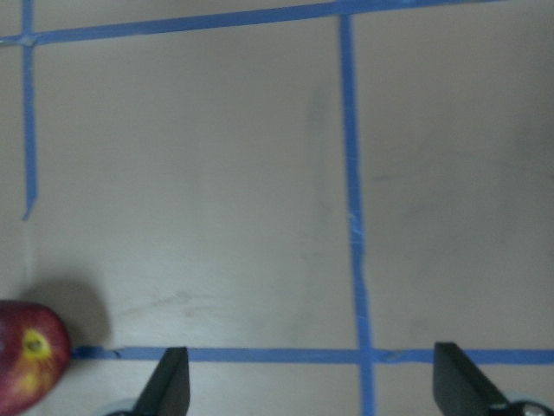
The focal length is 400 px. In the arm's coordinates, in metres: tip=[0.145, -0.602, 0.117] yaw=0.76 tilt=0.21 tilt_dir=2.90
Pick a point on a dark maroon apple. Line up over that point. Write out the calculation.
Dark maroon apple: at (35, 347)
Where the gripper would land: (318, 305)
Error right in the picture ≈ -0.191 m
Error up in the picture ≈ -0.023 m
Picture right, in the arm's axes = (cos(yaw), sin(yaw)) = (cos(0.76), sin(0.76)) = (0.725, 0.689)
Picture up, in the arm's axes = (-sin(yaw), cos(yaw)) = (-0.689, 0.725)
Move = error right × picture right + error up × picture up = -0.191 × (0.725, 0.689) + (-0.023) × (-0.689, 0.725) = (-0.123, -0.148) m
Goal = tip + move = (0.145, -0.602) + (-0.123, -0.148) = (0.022, -0.750) m
Distance to move = √((-0.123)² + (-0.148)²) = 0.192 m
Lined up already (within 0.02 m)? 0.192 ≥ 0.02, so no
